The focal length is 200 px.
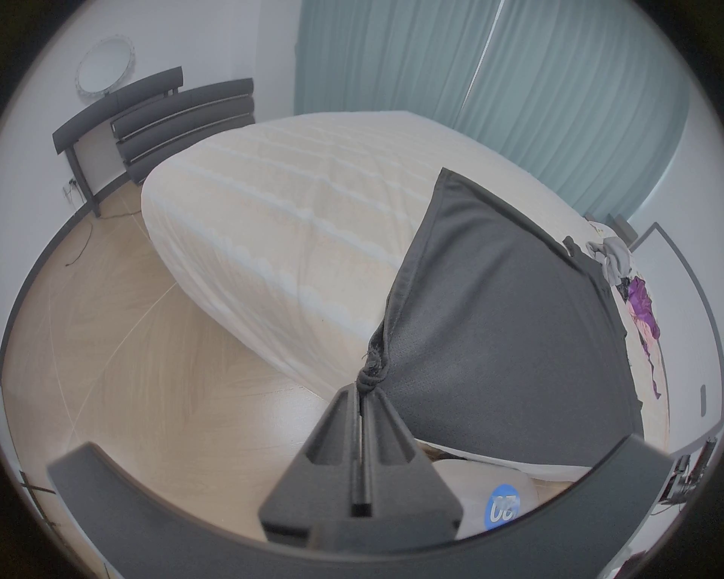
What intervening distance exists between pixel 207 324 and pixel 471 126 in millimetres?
1964

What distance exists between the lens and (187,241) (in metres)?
0.206

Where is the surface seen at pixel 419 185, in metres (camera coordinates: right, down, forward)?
(0.099, -0.176, 0.299)

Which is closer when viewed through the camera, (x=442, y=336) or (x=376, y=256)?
(x=442, y=336)

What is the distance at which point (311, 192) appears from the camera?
226 mm

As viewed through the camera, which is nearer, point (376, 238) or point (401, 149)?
point (376, 238)

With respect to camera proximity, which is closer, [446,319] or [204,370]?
[446,319]

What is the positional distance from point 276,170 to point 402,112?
120.4cm

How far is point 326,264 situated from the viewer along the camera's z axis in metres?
0.176

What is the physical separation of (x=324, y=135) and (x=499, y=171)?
602mm

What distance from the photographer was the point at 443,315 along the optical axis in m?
0.148

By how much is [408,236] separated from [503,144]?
66.33 inches

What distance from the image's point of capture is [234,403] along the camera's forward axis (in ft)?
1.355

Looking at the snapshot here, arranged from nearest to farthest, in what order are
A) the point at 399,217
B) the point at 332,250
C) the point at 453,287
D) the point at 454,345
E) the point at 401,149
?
the point at 454,345
the point at 453,287
the point at 332,250
the point at 399,217
the point at 401,149

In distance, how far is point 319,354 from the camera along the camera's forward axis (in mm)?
193

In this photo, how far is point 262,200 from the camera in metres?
0.205

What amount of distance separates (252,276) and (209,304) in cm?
24.3

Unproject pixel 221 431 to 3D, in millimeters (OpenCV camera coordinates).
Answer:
(-356, 362, 367)

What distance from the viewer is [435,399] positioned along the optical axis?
0.117 meters

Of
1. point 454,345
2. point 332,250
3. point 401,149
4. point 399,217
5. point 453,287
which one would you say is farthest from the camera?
point 401,149

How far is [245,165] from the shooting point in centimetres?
24.6

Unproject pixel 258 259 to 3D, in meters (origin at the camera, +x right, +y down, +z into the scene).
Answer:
(-0.098, -0.029, 0.173)

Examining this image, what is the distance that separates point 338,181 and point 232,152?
220 mm
